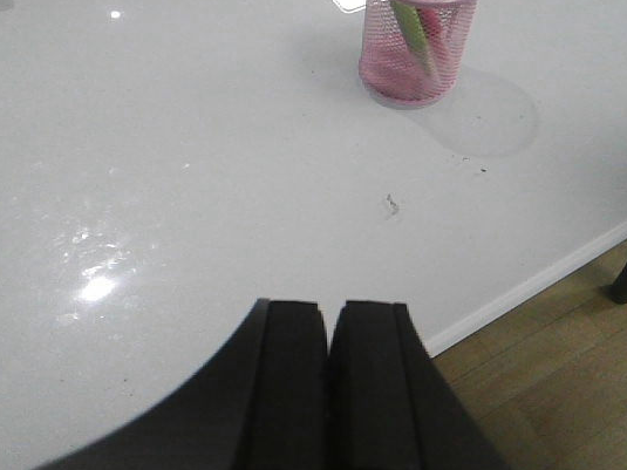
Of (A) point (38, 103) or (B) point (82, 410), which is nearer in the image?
(B) point (82, 410)

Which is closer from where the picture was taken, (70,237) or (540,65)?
(70,237)

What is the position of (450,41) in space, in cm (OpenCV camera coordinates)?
(9.5, -13.5, 39.7)

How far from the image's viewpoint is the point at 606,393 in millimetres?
1062

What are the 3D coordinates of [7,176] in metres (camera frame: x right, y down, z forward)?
(-0.211, -0.041, 0.408)

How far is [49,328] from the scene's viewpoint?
35.1 cm

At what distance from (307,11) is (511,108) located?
196 mm

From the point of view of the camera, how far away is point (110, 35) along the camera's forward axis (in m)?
0.485

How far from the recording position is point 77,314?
0.355 metres

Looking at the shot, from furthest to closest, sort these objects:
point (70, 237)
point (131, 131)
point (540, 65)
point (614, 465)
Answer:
1. point (614, 465)
2. point (540, 65)
3. point (131, 131)
4. point (70, 237)

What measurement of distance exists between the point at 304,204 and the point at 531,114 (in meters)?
0.195

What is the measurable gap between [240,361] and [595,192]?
0.379 m

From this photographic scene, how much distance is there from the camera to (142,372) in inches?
13.28

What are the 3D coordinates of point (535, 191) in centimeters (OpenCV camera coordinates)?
(15.6, -3.1, 40.4)

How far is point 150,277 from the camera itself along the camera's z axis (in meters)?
0.368

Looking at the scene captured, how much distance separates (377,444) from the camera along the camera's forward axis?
0.075 m

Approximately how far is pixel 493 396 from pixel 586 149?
29.16 inches

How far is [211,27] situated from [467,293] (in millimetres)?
310

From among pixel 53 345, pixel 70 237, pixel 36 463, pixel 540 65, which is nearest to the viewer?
pixel 36 463

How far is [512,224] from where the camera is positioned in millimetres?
390

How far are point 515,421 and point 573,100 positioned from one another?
0.748 meters

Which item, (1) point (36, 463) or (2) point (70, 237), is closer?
(1) point (36, 463)

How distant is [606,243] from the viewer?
0.383 m
